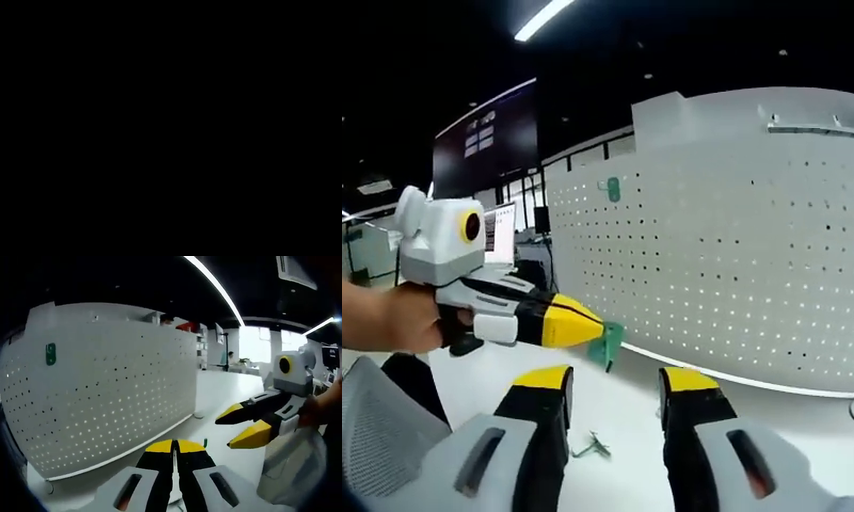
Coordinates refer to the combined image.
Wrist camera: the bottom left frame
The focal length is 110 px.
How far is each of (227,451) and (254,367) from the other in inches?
137.53

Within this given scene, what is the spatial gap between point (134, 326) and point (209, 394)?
0.681 metres

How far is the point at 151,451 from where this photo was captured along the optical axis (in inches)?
3.07

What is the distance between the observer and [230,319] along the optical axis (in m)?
3.872

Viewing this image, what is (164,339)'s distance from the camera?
330mm

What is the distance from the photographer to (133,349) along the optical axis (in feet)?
0.859

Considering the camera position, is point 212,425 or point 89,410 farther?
point 212,425

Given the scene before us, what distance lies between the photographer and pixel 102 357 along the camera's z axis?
8.22 inches

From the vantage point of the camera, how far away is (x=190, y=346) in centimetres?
43.1

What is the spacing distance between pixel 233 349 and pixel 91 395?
5399 millimetres

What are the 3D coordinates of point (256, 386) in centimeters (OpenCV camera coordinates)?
(83.3, 0.5, 90.6)

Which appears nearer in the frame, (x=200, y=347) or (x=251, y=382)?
(x=251, y=382)

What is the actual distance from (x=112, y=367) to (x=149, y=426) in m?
0.213

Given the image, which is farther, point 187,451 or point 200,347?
point 200,347

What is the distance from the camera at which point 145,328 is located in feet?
0.894

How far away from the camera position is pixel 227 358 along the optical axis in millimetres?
1917

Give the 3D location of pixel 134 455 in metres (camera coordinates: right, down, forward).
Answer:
(-0.117, 0.212, 0.290)
